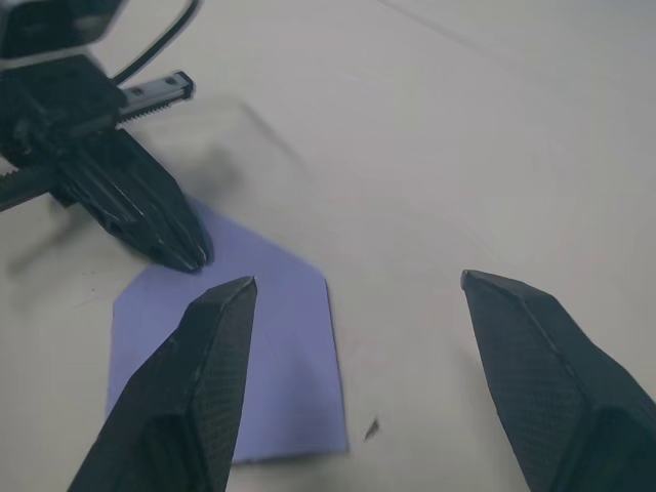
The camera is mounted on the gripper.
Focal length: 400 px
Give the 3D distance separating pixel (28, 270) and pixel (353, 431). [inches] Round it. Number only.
6
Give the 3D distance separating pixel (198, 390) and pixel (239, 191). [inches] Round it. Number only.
6
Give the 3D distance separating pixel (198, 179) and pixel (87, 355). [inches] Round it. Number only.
4
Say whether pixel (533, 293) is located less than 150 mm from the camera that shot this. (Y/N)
Y
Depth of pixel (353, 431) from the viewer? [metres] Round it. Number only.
0.13
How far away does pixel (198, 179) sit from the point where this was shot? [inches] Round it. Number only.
9
